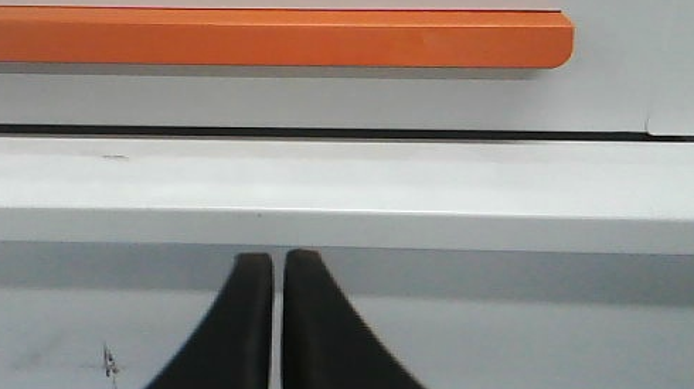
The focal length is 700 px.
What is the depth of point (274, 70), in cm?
36.3
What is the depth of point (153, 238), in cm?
33.8
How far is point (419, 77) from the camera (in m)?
0.363
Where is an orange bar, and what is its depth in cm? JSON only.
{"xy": [191, 36], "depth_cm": 34.3}
